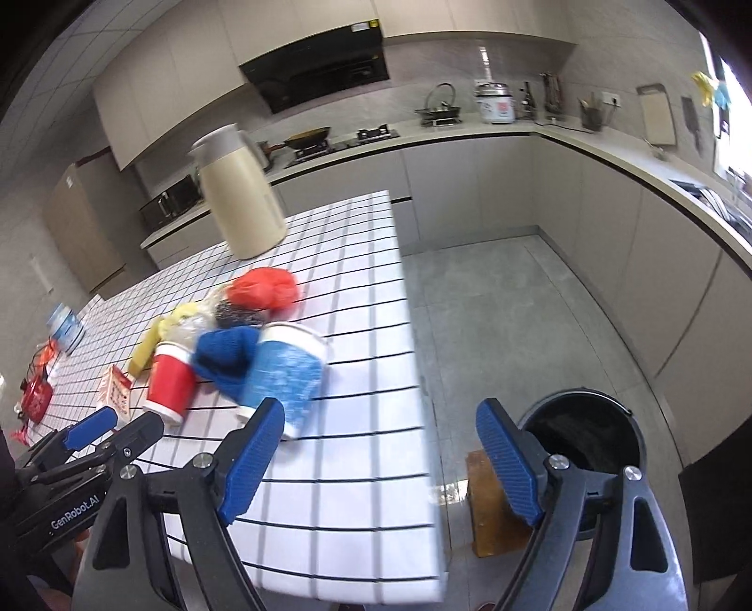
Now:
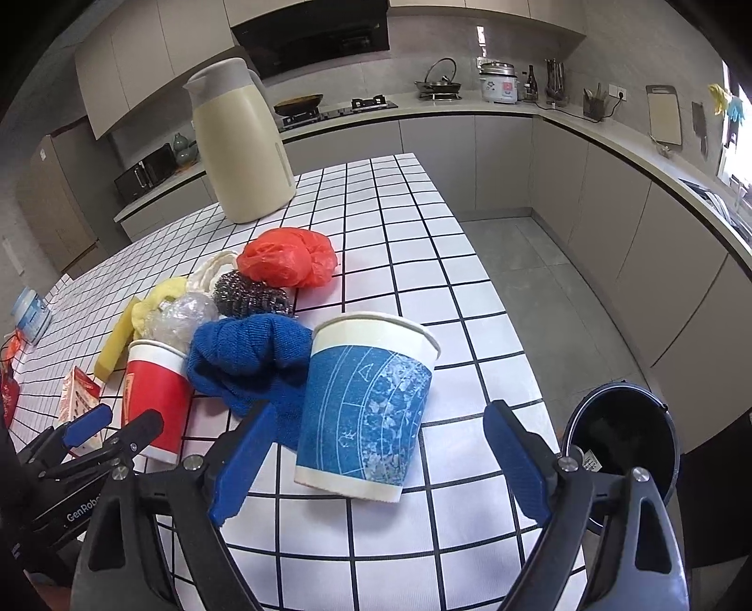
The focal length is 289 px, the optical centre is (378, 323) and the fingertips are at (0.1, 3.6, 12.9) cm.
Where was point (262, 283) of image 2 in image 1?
[242, 307]
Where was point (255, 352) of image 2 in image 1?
[234, 350]
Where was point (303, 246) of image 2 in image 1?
[268, 281]
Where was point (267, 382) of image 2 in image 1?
[240, 370]
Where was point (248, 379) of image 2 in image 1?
[230, 368]
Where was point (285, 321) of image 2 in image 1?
[250, 331]
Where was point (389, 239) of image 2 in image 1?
[343, 271]
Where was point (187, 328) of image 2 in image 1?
[194, 336]
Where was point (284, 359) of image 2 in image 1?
[249, 354]
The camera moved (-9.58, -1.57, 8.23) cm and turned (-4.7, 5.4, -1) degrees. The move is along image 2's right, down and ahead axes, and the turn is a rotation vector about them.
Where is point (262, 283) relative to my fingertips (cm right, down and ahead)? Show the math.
In image 1: (242, 307)
Lens distortion: too large to triangulate
Estimated depth ≈ 21.5 cm
Right of the camera ≈ -9.3 cm
Down from the camera ≈ -3.2 cm
Offset = (right, down, depth) − fingertips = (-9.3, -3.2, 21.5) − (0.1, 3.6, 12.9) = (-9.4, -6.8, 8.6) cm
Between the fingers? no
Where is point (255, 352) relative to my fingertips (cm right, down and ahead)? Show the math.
In image 1: (234, 350)
Lens distortion: too large to triangulate
Estimated depth ≈ 17.7 cm
Right of the camera ≈ -8.0 cm
Down from the camera ≈ 1.9 cm
Offset = (right, down, depth) − fingertips = (-8.0, 1.9, 17.7) − (0.1, 3.6, 12.9) = (-8.1, -1.7, 4.8) cm
Between the fingers? no
